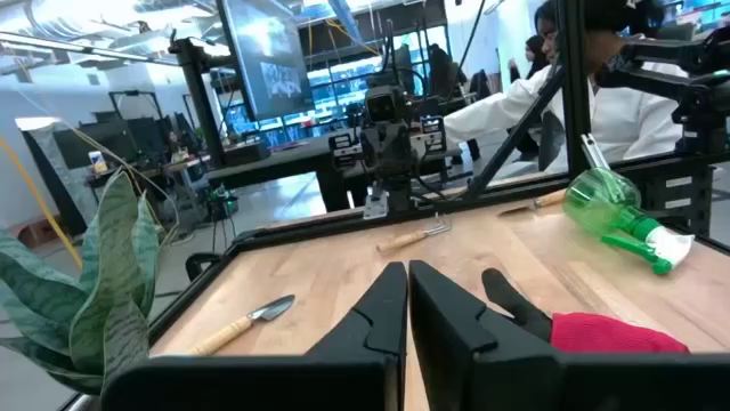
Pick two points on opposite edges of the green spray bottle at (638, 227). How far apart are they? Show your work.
Real span ≈ 17.2 cm
Edge pixels: (574, 181), (683, 259)
Span in pixels = √((683 - 574)² + (259 - 181)²) = 134 px
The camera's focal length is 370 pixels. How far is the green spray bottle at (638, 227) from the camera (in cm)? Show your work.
Depth = focal length × real span / span in pixels = 370 × 17.2 / 134 = 47.5 cm
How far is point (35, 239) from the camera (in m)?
5.002
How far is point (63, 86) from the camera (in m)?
4.665
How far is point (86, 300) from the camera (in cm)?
25.2
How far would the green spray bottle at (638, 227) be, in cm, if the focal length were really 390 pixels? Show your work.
Depth = focal length × real span / span in pixels = 390 × 17.2 / 134 = 50.1 cm
